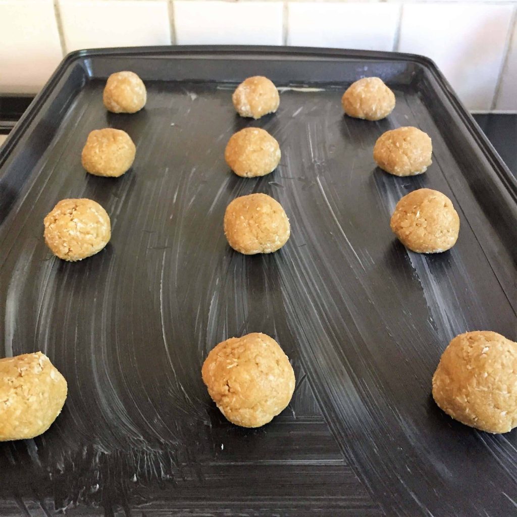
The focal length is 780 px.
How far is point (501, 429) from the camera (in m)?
0.311
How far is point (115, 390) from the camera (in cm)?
32.7
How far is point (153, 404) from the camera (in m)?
0.323
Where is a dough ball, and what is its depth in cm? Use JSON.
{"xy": [249, 379], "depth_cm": 31.6}
